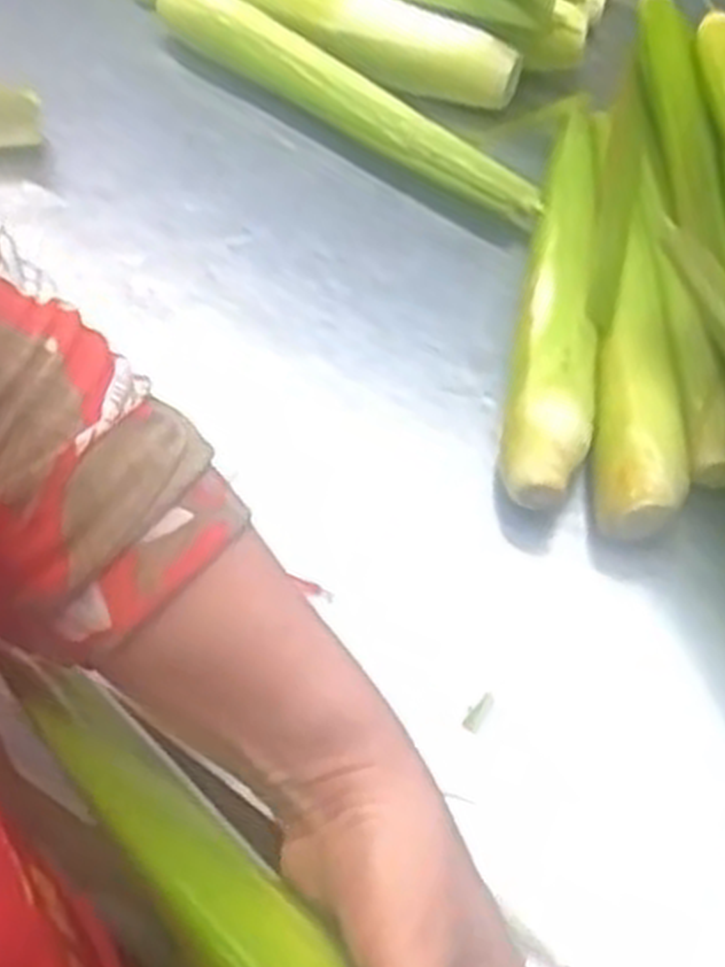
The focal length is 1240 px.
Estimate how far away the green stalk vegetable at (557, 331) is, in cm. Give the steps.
Edges: (588, 107), (536, 513)
True size ≈ 22.5 cm
Apparent size = √((588 − 536)² + (513 − 107)²) = 409 px
Distance = focal length × true size ÷ apparent size = 1240 × 22.5 ÷ 409 = 68.2 cm
